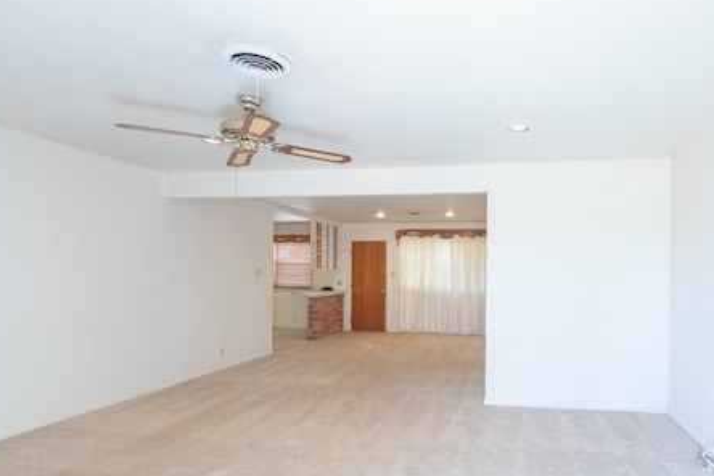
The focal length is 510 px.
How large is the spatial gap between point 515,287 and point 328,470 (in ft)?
8.35

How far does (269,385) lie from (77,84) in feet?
11.7

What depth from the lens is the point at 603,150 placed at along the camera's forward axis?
421 cm

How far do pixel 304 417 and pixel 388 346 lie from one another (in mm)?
4114

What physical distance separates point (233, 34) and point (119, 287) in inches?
139

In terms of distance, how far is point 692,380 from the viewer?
3.69 m

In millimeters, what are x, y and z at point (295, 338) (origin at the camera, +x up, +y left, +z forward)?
(-1858, 1111, 9327)

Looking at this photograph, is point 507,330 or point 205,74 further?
point 507,330

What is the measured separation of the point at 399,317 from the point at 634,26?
28.0ft

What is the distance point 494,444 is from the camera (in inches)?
140

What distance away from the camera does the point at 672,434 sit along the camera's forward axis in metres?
3.68

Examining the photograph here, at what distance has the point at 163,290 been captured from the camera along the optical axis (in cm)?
562

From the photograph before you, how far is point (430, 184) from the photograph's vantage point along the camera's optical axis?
4.98 m

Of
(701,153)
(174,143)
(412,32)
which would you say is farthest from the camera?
(174,143)

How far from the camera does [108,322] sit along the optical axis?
4938 mm

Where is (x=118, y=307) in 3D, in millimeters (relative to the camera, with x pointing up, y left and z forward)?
(-687, 2282, 5048)

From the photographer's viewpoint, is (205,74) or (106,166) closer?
(205,74)

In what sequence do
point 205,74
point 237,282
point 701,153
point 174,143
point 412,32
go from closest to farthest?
1. point 412,32
2. point 205,74
3. point 701,153
4. point 174,143
5. point 237,282

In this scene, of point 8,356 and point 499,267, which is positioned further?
point 499,267

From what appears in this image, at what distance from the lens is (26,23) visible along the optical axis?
233 cm

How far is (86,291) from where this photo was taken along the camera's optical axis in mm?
4715

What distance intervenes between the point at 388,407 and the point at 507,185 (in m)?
2.38

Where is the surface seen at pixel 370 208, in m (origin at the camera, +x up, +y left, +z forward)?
(0.47, -0.24, 8.31)
